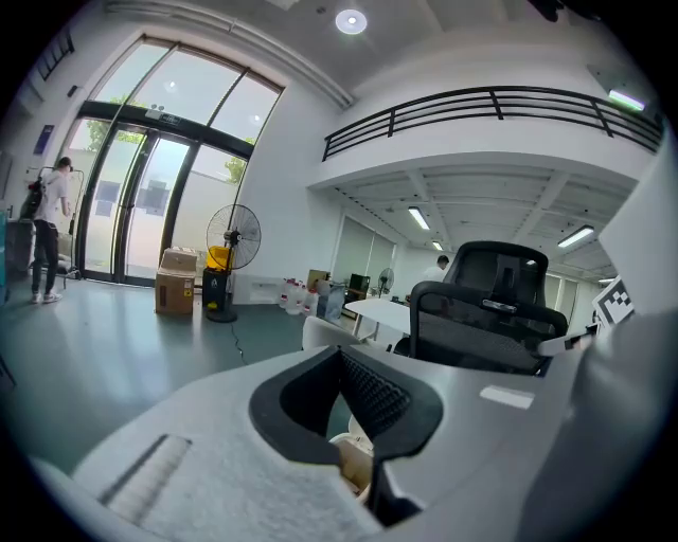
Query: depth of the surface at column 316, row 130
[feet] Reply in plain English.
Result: Somewhere near 9.4ft.
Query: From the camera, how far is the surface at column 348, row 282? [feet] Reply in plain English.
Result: 14.9ft, roughly.
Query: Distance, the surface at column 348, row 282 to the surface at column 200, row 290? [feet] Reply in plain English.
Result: Around 11.5ft, point to point.
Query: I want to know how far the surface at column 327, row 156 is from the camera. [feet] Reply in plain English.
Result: 9.8ft.
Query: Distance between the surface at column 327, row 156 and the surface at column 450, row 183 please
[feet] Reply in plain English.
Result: Just about 8.1ft.
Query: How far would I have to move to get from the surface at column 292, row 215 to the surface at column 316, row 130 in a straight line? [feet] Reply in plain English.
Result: About 6.8ft.
